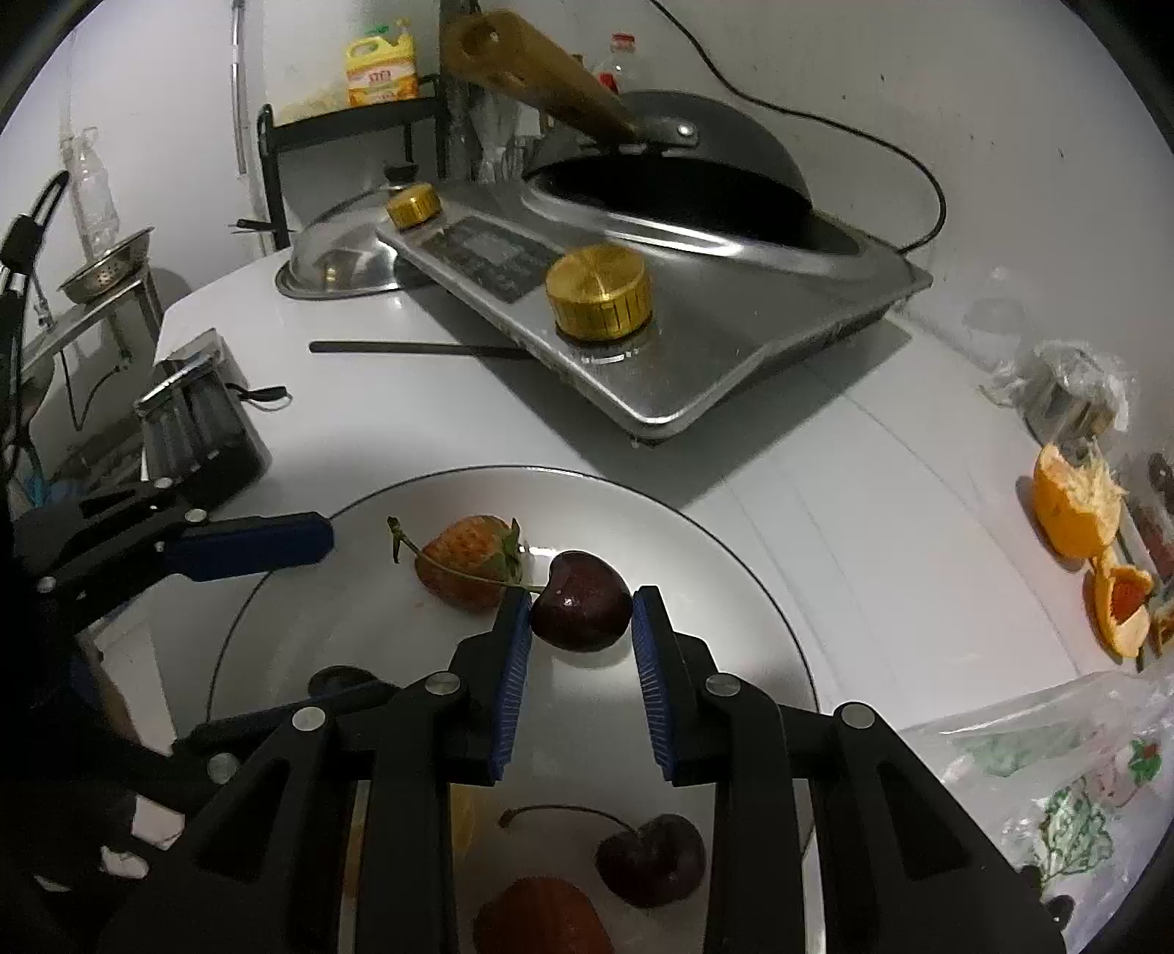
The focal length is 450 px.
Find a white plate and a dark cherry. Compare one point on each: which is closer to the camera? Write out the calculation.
White plate: at (356, 607), depth ~ 14.5 cm
Dark cherry: at (580, 610), depth ~ 11.3 cm
Compare the depths: 11.3 < 14.5
Closer to the camera: dark cherry
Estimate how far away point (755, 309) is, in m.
0.175
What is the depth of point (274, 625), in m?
0.122
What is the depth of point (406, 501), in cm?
15.5
